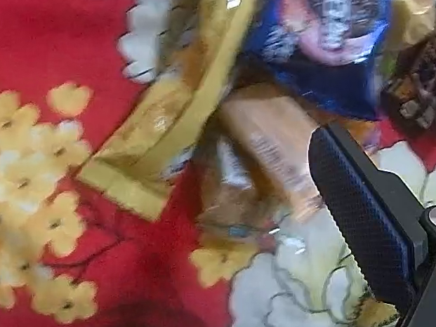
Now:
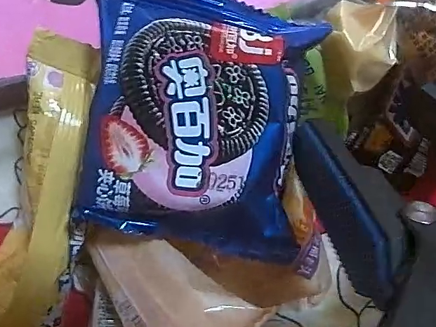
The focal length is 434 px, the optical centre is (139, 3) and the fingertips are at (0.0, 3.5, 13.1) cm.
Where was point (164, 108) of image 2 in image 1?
out of view
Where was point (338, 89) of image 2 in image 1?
[393, 41]
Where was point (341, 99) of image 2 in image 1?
[392, 51]
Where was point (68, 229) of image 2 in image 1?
[226, 77]
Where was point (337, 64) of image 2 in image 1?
[397, 20]
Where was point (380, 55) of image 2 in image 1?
[426, 21]
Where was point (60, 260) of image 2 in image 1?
[211, 104]
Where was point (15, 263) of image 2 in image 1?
[178, 99]
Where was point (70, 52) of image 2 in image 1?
out of view
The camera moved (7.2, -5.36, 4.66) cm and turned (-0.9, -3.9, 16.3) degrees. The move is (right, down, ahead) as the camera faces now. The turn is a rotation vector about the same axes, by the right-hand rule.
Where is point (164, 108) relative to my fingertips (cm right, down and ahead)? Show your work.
Same point in image 1: out of view, so can't triangulate
Depth by eye ≈ 10.8 cm
Right of the camera = (x - centre x) * depth / focal length = (164 - 139) * 10.8 / 434 = 0.6 cm
Down from the camera = (y - centre y) * depth / focal length = (108 - 3) * 10.8 / 434 = 2.6 cm
Offset = (right, down, depth) - fingertips = (0.6, 2.6, 10.8) - (0.0, 3.5, 13.1) = (0.6, -0.9, -2.3) cm
Between the fingers? maybe
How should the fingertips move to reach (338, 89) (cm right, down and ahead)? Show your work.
Same point in image 1: (393, 41)
Lens distortion: too large to triangulate
Depth by eye ≈ 13.6 cm
Right of the camera ≈ 6.8 cm
Down from the camera ≈ 3.0 cm
Offset = (right, down, depth) - fingertips = (6.8, 3.0, 13.6) - (0.0, 3.5, 13.1) = (6.8, -0.5, 0.5) cm
Between the fingers? no
